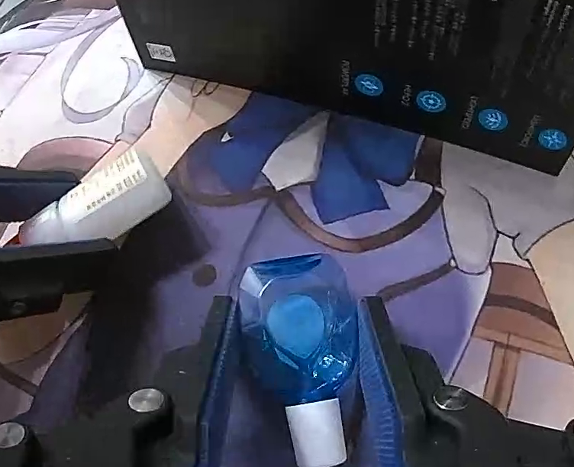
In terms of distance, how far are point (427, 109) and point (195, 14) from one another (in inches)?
3.42

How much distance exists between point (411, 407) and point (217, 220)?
92 millimetres

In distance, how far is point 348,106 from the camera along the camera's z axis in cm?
16.2

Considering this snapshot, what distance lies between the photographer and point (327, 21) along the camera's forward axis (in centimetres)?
13.1

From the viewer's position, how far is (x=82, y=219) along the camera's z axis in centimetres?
13.2

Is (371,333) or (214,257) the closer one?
(371,333)

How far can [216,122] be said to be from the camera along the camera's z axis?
0.171m

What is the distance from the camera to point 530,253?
0.135m

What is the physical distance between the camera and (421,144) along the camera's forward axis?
158 mm

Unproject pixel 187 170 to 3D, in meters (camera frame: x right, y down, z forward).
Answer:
(-0.035, -0.022, 0.162)

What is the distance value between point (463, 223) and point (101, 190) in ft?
0.371

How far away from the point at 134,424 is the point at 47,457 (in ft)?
0.059

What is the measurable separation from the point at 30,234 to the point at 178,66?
0.091m

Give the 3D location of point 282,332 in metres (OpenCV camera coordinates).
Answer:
(-0.001, 0.024, 0.114)

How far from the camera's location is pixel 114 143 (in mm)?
171

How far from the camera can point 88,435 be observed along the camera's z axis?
0.230 feet

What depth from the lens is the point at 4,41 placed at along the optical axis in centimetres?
21.8

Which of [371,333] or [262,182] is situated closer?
[371,333]

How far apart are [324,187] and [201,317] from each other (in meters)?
0.057

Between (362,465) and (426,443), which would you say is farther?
(362,465)

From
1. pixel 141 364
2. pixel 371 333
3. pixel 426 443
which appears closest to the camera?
pixel 426 443

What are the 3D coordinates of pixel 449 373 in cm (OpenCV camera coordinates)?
(4.5, 4.0, 12.2)

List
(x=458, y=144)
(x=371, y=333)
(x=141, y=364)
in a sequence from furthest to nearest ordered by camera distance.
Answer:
(x=458, y=144) > (x=141, y=364) > (x=371, y=333)
